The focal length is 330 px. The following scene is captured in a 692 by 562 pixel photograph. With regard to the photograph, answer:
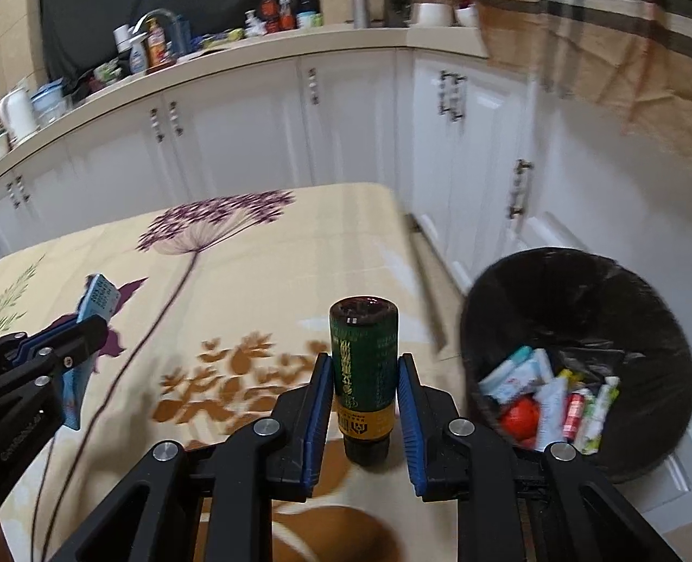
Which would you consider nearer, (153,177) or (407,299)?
(407,299)

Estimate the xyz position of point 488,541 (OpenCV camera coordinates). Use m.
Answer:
(0.024, 0.046, 0.041)

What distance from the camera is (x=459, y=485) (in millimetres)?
62

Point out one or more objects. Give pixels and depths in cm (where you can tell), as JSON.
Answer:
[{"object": "plaid cloth", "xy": [664, 30]}, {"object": "cluttered counter", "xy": [159, 46], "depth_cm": 108.4}, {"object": "black-lined trash bin", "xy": [582, 279], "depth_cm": 33.5}]

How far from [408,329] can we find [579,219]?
0.390 m

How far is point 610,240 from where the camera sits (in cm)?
34.3

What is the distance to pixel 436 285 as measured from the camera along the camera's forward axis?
3.487 feet

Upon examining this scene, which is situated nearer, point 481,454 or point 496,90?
point 481,454

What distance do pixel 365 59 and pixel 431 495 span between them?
3.525 feet

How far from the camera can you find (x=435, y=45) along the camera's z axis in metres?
0.659

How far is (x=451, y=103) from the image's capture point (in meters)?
0.685

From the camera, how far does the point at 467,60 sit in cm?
58.3

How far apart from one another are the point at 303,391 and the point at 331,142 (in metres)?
1.056

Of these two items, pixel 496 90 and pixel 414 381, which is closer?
pixel 414 381

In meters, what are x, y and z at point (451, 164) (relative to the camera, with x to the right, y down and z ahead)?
(0.275, -0.307, 0.811)

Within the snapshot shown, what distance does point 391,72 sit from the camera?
89.6cm

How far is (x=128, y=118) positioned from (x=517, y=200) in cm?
112.6

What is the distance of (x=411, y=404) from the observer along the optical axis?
89mm
